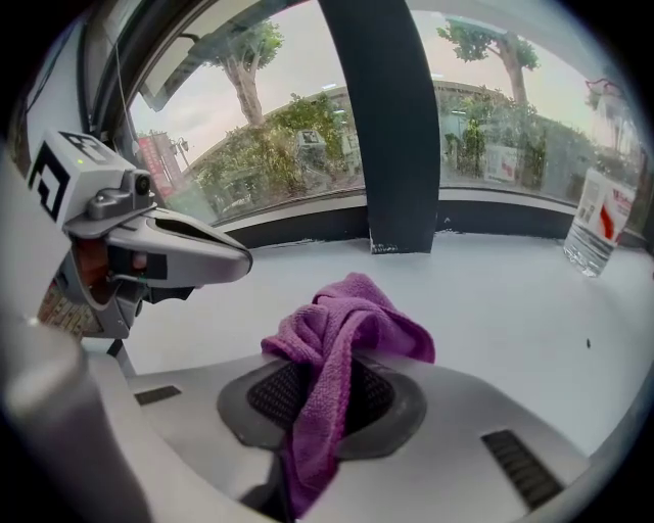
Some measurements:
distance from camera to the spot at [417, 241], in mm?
About 162 millimeters
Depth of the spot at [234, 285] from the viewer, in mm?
About 220 millimeters
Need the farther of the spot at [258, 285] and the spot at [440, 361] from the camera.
The spot at [258, 285]
